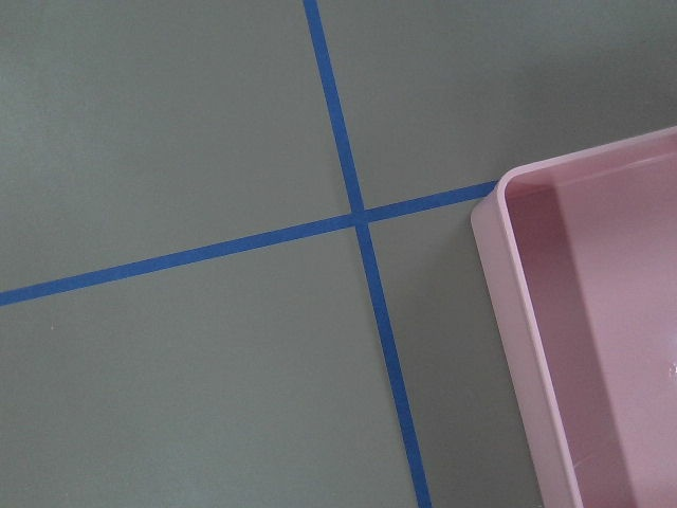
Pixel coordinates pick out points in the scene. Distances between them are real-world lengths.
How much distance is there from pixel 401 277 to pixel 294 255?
8.3 centimetres

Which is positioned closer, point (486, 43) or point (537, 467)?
point (537, 467)

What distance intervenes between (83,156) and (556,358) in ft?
1.28

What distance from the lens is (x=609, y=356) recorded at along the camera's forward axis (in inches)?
14.27

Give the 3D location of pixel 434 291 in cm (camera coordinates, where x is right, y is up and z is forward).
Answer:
(7.2, -2.6, 37.1)

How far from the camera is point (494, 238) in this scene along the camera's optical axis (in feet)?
0.99

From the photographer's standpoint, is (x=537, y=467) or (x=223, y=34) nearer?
(x=537, y=467)

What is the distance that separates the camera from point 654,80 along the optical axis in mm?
369

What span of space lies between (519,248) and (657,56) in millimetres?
179

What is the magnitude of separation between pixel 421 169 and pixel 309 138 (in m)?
0.09

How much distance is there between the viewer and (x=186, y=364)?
14.74 inches

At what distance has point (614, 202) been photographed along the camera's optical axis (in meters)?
0.36

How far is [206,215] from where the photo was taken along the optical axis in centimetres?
37.5

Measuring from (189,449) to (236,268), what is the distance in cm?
14.2

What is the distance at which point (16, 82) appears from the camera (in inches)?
15.00

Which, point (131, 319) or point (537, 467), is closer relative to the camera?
point (537, 467)

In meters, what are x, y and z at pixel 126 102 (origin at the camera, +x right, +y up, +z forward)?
(-0.164, 0.119, 0.378)

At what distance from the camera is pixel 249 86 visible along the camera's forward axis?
14.82 inches

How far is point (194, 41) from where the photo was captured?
14.88 inches

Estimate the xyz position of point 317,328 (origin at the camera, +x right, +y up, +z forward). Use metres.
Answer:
(-0.016, -0.054, 0.372)

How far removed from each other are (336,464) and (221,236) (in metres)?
0.19
